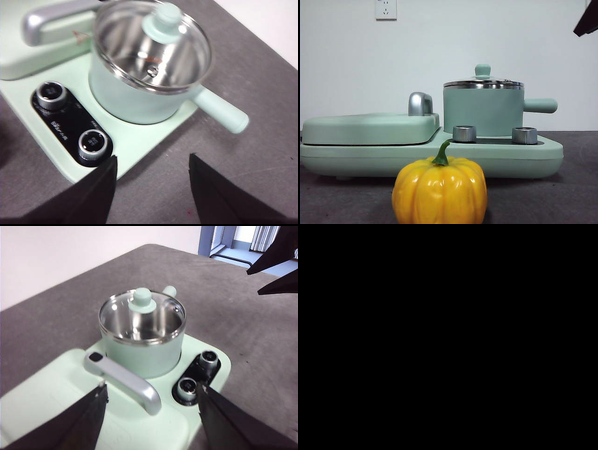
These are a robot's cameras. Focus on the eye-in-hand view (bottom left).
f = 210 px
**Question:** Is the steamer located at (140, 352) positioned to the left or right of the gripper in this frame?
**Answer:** left

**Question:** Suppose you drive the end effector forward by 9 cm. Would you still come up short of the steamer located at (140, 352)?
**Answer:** yes

